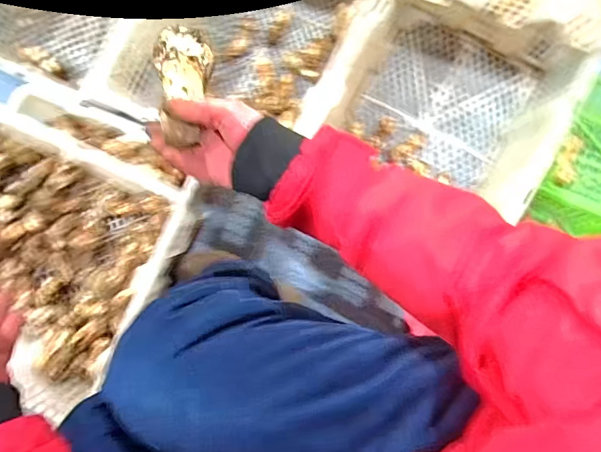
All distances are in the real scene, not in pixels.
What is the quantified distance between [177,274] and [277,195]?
0.510 metres

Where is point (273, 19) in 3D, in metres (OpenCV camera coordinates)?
(-0.053, -0.404, 0.812)

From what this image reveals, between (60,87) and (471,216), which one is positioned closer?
(471,216)

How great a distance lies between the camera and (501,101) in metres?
0.798

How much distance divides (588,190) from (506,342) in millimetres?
684

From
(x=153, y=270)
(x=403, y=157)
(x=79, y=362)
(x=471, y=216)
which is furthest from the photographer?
(x=403, y=157)

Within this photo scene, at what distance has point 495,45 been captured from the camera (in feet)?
2.629

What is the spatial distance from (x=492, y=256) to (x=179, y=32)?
36.4cm

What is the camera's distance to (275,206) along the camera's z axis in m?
0.359

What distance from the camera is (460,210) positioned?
0.332m

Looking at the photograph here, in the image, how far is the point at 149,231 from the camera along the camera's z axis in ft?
2.059

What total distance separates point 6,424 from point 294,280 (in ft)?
1.808

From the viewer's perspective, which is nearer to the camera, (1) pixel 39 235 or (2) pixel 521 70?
(1) pixel 39 235

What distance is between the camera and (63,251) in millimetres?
658

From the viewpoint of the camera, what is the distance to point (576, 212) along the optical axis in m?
0.764

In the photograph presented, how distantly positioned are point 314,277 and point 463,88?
0.468m

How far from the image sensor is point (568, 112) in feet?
2.118

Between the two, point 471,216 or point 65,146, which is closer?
point 471,216

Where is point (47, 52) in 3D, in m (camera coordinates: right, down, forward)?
(-0.484, -0.332, 0.794)

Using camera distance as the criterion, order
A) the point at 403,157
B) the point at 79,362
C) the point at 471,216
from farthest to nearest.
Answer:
the point at 403,157 → the point at 79,362 → the point at 471,216

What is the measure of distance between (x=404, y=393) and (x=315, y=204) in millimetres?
167

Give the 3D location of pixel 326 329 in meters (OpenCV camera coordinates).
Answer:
(0.023, 0.092, 0.371)

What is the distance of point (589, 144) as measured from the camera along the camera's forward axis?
791mm
